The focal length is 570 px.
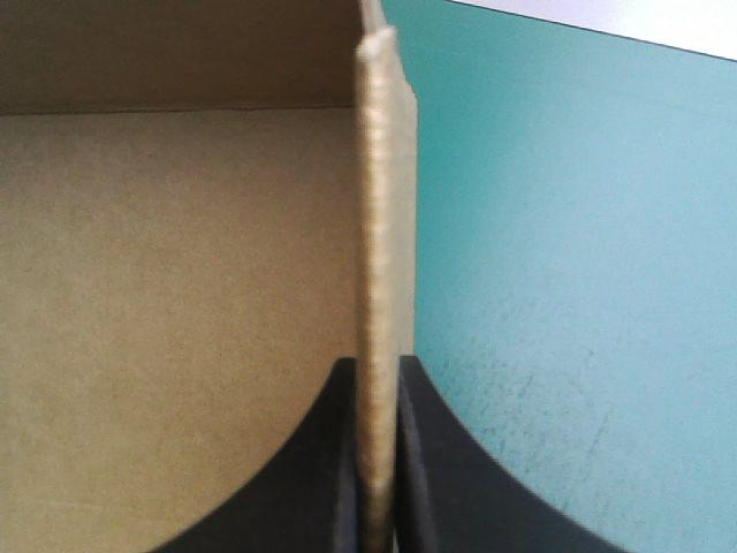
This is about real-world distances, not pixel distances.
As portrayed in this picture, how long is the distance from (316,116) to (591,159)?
271mm

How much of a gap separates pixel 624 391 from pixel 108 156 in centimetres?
30.3

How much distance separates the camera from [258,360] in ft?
0.697

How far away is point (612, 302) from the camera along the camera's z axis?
362 millimetres

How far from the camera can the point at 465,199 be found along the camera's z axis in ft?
1.345

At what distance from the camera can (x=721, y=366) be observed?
336 mm

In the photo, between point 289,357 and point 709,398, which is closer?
point 289,357

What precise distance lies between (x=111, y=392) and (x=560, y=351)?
256mm

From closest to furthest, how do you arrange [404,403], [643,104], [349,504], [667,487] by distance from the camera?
[349,504] → [404,403] → [667,487] → [643,104]

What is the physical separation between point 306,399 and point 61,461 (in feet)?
0.341

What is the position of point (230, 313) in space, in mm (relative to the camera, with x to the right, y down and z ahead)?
(-51, 24, 212)

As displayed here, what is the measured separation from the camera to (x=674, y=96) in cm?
41.6

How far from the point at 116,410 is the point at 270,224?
0.314 ft

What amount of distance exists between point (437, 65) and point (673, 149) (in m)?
0.187

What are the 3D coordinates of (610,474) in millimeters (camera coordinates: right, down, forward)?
(137, 126, 323)

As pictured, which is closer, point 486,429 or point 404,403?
point 404,403

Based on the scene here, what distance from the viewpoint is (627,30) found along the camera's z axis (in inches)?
17.83

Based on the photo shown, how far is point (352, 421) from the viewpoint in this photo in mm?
92

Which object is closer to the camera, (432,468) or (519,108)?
(432,468)

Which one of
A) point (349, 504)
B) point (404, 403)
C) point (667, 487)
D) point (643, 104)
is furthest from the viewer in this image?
point (643, 104)

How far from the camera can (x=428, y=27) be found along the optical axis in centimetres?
48.1

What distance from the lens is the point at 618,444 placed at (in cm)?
32.9

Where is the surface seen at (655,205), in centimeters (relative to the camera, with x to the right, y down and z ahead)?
(19.3, -3.0, 38.4)
